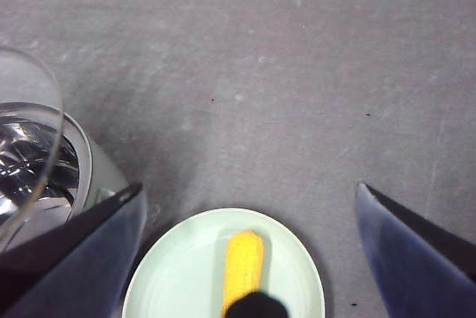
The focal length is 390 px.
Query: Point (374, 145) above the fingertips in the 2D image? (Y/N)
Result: Y.
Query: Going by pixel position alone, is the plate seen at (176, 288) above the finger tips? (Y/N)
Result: N.
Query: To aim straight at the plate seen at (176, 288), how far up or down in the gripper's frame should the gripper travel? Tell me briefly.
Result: About 244 mm down.
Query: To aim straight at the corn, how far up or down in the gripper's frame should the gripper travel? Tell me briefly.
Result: About 193 mm down.
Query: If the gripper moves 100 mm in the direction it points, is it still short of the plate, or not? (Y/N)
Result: Y.
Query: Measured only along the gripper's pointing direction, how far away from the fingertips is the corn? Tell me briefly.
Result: The corn: 203 mm.
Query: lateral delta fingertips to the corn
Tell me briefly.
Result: 5 mm to the left, roughly.
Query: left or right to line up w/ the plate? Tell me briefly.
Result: Pretty sure it's left.
